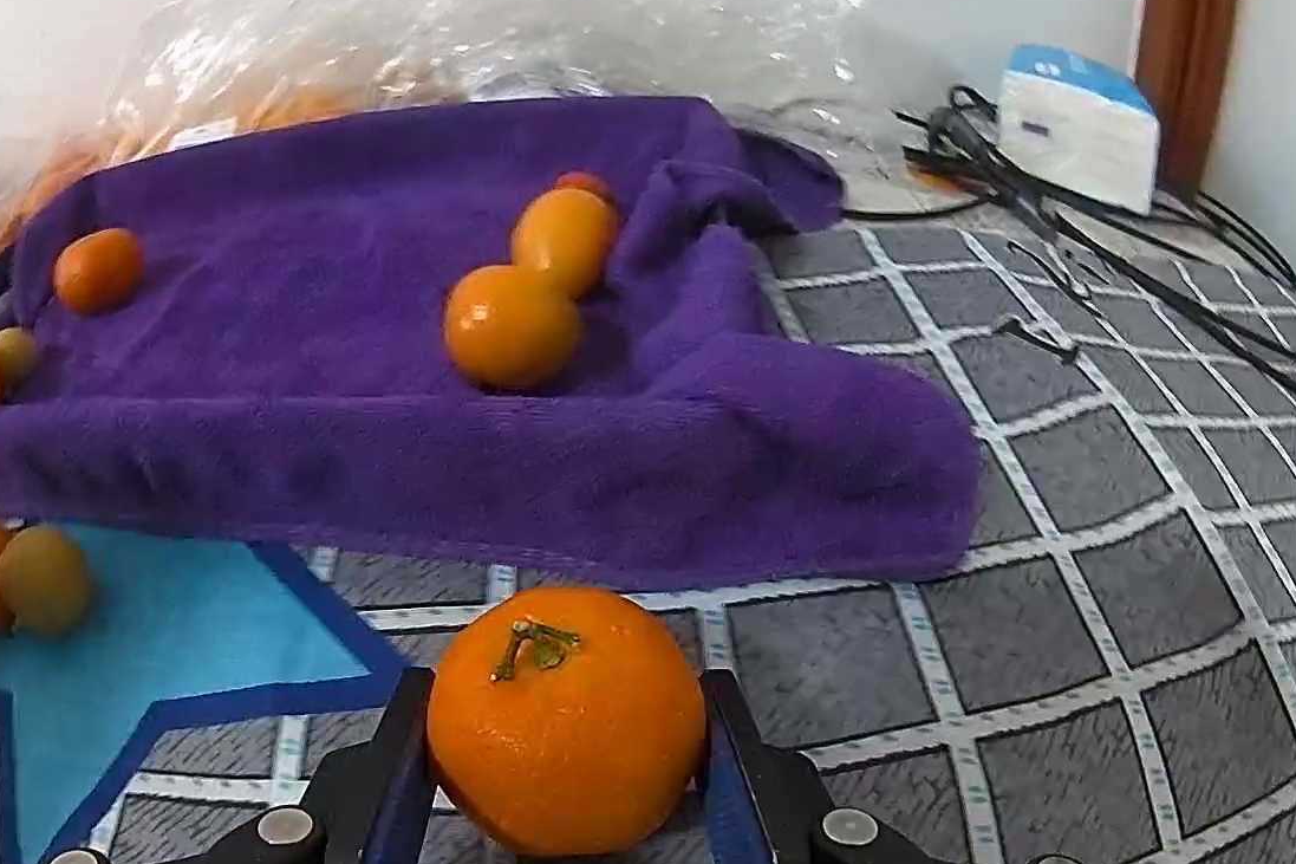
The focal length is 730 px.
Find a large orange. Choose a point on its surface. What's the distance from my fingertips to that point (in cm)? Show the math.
Where the fingertips would meet: pixel (572, 704), depth ≈ 12.9 cm
Large orange: pixel (562, 703), depth ≈ 9.0 cm
Ahead = object depth - fingertip depth = 9.0 - 12.9 = -3.9 cm
Right of the fingertips ≈ -0.2 cm
Down from the fingertips ≈ -1.1 cm
Total distance = √(ahead² + right² + down²) = √((-3.9)² + (-0.2)² + (-1.1)²) = 4.1 cm
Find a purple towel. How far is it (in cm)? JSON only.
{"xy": [188, 416], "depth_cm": 14.7}
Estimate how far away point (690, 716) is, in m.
0.096
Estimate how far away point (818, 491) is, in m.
0.137
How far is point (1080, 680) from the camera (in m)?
0.118
